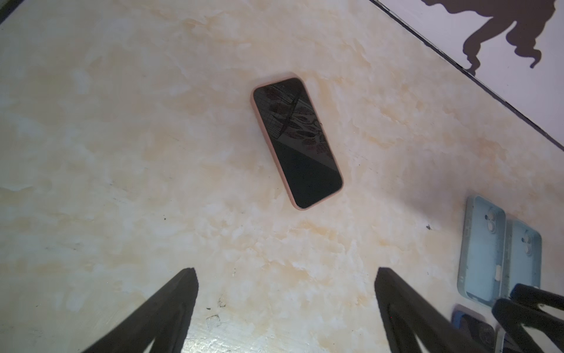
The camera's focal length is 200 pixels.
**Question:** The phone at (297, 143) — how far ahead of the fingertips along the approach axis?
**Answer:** 168 mm

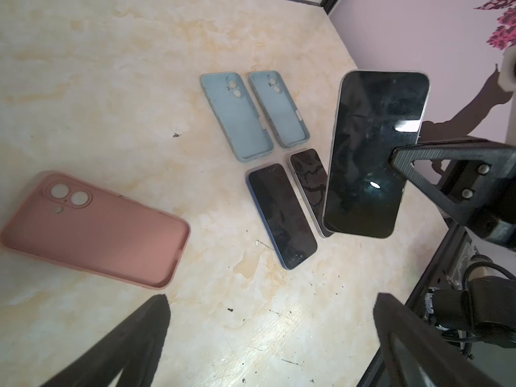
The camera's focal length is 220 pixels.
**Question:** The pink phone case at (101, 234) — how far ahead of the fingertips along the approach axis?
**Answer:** 119 mm

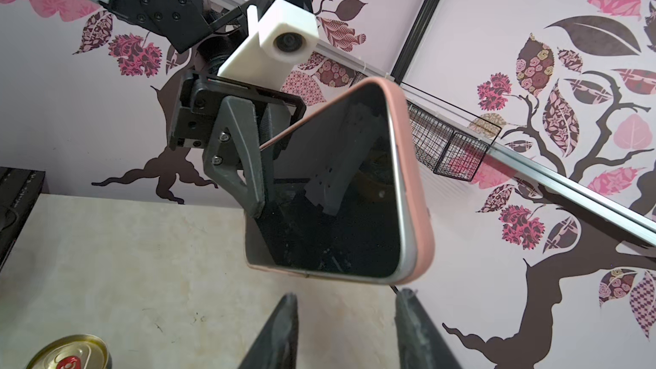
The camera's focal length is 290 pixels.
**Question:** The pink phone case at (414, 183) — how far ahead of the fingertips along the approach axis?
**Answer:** 21 mm

